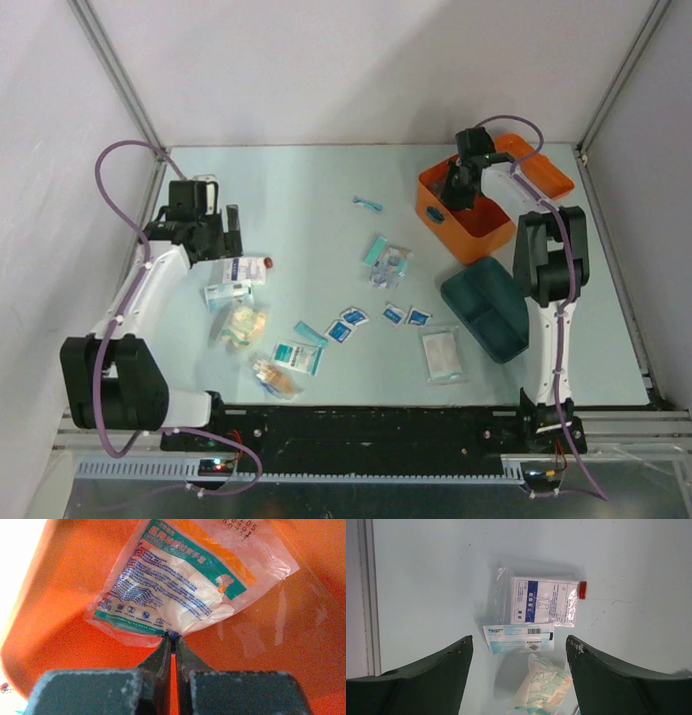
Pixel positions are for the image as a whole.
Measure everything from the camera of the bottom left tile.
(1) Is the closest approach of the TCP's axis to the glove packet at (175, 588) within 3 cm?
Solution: no
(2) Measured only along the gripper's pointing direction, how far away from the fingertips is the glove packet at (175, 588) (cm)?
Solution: 1.2
